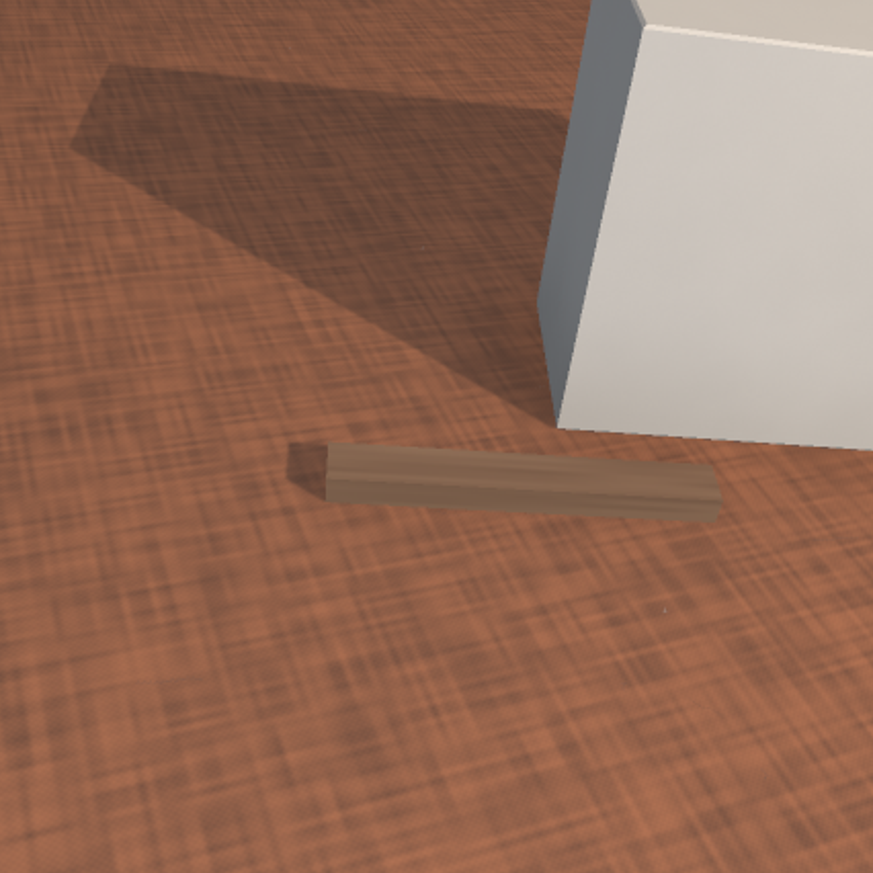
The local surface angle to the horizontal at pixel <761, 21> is 0°.
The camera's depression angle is 38°.
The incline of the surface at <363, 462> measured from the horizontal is 0°.
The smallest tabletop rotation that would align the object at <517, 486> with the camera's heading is 84°.
